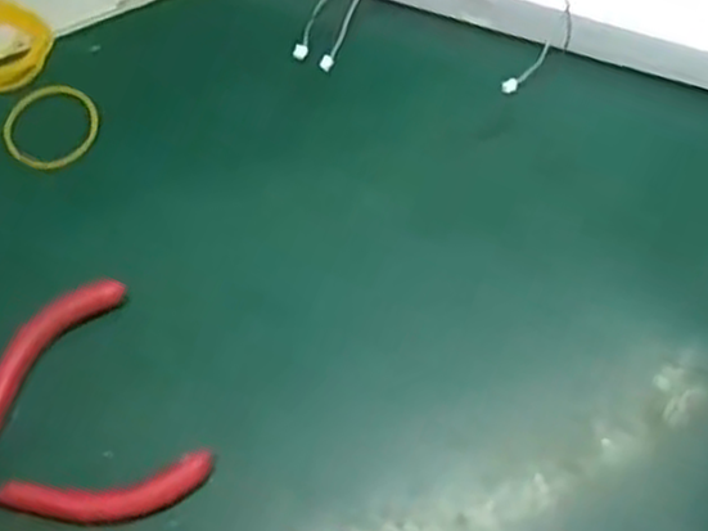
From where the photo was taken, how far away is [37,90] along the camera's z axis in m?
0.405

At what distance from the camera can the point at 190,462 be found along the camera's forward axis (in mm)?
332

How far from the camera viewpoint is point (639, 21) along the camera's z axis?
15.67 inches

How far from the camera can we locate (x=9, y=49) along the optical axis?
41.2 cm

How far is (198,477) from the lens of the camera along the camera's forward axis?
332mm

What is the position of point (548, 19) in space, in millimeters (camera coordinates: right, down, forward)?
(88, -111, 409)

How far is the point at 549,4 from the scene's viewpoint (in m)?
0.393

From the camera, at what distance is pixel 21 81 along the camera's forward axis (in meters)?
0.406

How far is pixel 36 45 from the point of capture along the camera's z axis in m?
0.413

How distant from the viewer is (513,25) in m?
0.412

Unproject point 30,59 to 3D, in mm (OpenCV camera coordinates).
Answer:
(-139, -89, 410)

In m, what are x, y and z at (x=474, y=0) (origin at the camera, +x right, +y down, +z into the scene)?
(0.054, -0.118, 0.406)
